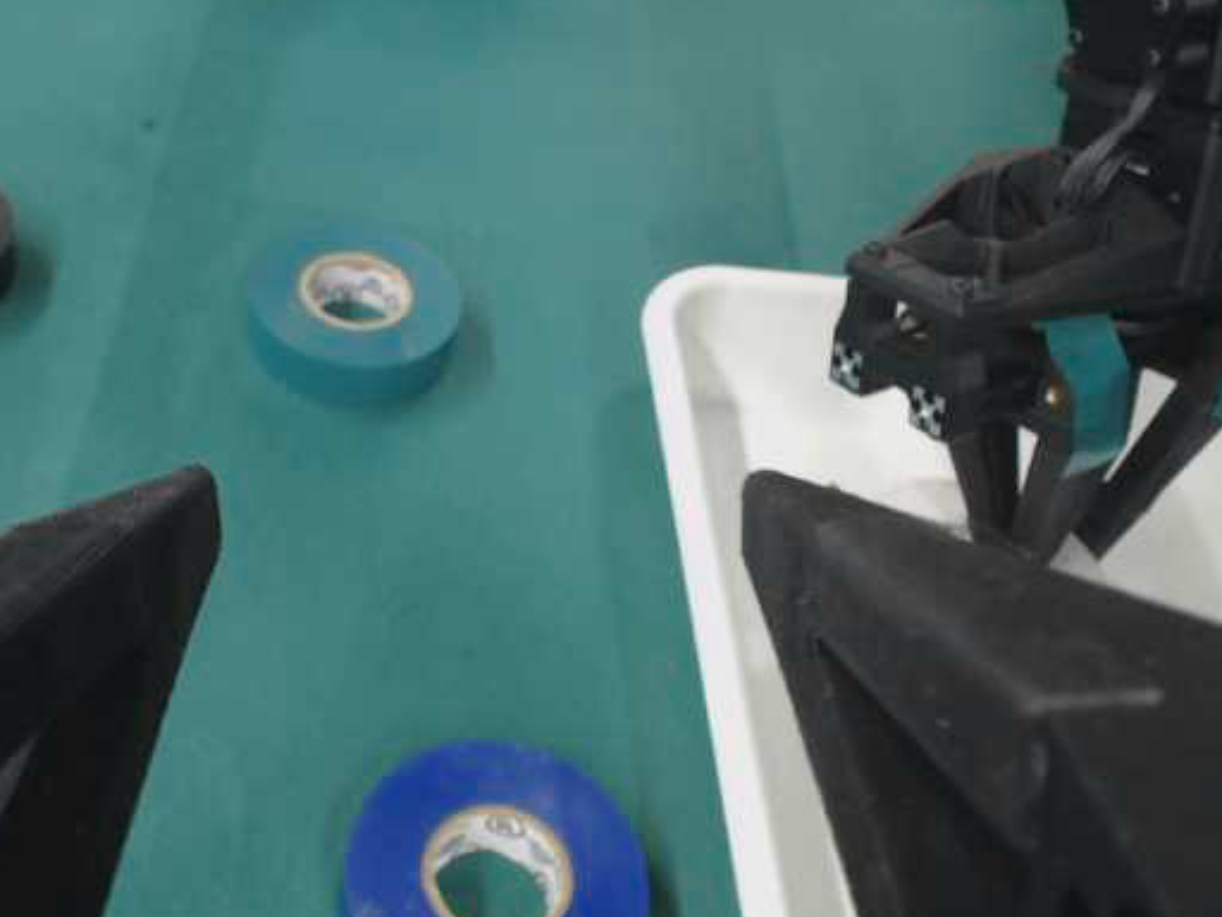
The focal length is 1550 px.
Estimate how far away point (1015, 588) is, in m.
0.110
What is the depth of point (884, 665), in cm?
11.5
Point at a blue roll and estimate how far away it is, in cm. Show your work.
Position in the image: (459, 801)
Edge pixels: (349, 851), (640, 851)
Size in the image = 640 - 349 = 291 px
Physical size ≈ 7.0 cm
Depth = focal length × physical size / size in the image = 1550 × 7.0 / 291 = 37.3 cm
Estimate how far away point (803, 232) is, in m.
0.587
